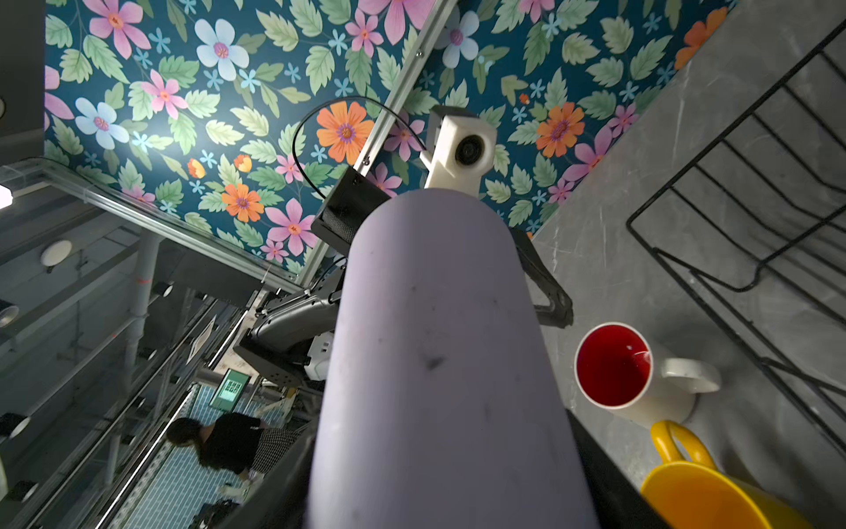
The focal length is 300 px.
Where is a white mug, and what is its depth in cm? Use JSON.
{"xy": [618, 386], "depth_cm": 33.9}
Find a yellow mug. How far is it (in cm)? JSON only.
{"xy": [697, 498], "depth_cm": 23.8}
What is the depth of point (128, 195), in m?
0.66
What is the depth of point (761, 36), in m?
0.41
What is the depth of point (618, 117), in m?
0.61
